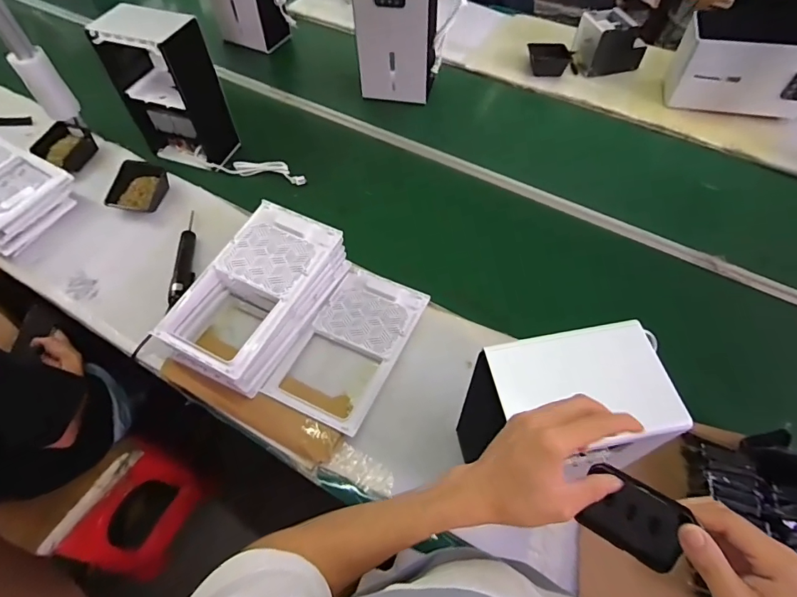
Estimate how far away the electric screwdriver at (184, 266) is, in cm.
106.3
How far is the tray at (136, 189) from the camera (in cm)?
117.3
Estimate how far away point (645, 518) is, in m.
0.378
